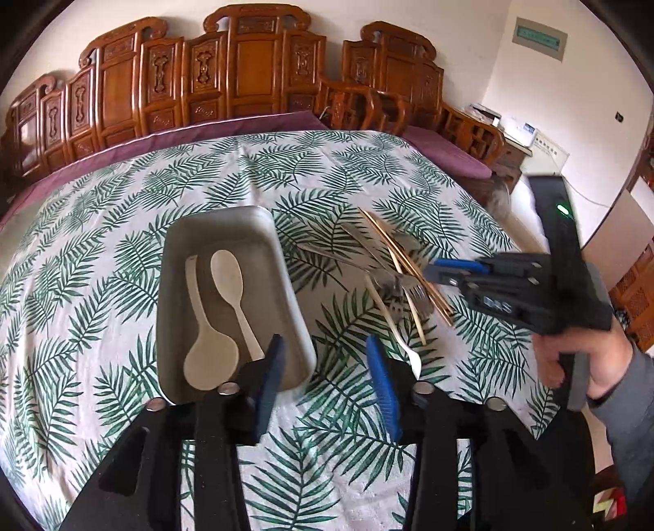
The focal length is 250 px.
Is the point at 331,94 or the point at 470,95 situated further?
the point at 470,95

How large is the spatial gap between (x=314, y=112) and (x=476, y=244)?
1.078 metres

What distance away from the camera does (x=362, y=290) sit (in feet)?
0.942

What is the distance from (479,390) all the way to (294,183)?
41.2 cm

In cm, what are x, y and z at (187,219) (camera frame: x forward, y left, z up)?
(24.8, 15.8, 6.7)

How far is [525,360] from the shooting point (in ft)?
0.821

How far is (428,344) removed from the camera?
25.3cm

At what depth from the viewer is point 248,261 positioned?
28.2cm

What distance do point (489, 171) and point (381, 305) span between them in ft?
3.865

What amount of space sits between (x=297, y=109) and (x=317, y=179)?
0.921m

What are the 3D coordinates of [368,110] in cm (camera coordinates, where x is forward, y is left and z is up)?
(67.9, -13.6, 54.7)

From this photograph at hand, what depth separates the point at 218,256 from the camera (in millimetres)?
255

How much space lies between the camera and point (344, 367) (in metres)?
0.227

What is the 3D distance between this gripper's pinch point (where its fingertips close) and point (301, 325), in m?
0.068

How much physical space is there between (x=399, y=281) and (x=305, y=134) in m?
0.499

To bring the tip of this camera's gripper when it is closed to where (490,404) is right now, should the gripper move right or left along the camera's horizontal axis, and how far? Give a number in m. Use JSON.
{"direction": "right", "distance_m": 0.053}

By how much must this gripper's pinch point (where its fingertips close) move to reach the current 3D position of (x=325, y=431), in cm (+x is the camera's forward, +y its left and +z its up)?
(5.5, 0.0, -9.6)

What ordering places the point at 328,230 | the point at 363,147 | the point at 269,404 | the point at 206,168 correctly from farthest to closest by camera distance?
1. the point at 363,147
2. the point at 206,168
3. the point at 328,230
4. the point at 269,404

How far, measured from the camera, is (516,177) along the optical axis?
1.293 meters

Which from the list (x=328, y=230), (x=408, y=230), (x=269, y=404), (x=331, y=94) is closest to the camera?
(x=269, y=404)

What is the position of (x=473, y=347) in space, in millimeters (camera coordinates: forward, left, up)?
(257, -176, -84)

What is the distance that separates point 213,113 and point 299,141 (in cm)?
75.1

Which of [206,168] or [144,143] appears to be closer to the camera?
[206,168]

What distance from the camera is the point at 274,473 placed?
15.5 cm

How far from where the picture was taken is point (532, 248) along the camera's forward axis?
1.337 m

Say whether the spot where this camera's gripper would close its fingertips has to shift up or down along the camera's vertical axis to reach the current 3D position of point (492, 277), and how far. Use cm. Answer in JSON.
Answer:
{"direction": "up", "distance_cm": 3.6}
